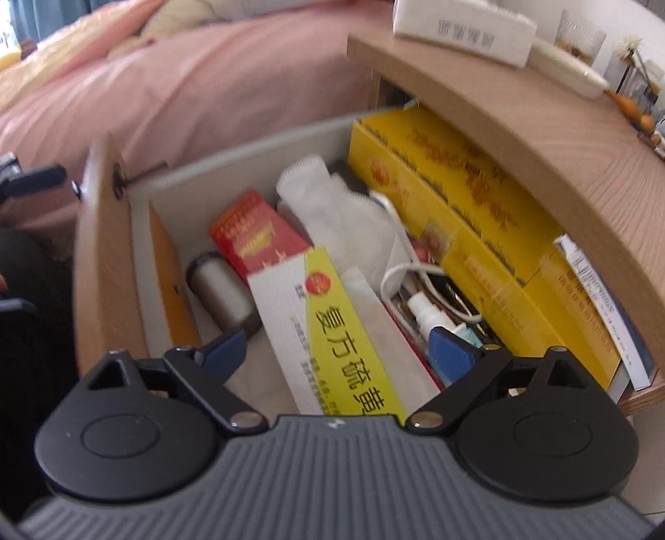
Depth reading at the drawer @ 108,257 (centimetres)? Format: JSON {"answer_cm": 13.8}
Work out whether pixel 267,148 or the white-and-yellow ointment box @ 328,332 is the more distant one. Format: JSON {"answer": "pixel 267,148"}
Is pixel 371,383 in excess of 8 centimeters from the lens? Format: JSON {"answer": true}
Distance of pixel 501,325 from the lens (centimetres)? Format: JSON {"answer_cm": 19.6}
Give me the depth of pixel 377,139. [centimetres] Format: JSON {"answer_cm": 25.6}
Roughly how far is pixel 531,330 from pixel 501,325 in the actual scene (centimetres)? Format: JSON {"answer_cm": 2.4}
